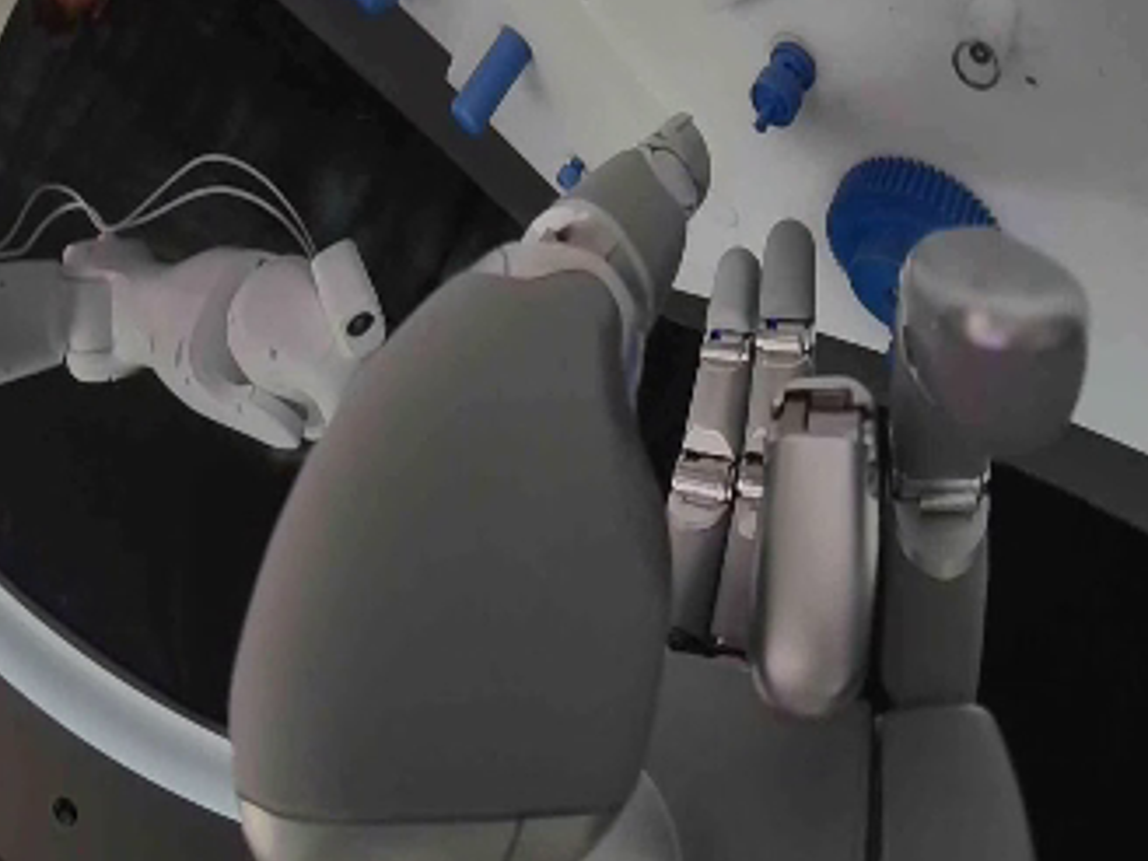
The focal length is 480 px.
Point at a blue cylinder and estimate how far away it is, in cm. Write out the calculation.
Position in the image: (477, 99)
Edge pixels: (463, 125), (520, 37)
Span in the image = √((520 - 463)² + (125 - 37)²) = 105 px
True span ≈ 3.5 cm
Distance = focal length · true span / span in the image = 480 · 3.5 / 105 = 16.0 cm
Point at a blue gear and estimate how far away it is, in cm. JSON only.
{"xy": [887, 204], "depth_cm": 10.9}
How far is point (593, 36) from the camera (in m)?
0.149
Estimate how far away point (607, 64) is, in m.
0.157
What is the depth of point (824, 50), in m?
0.100
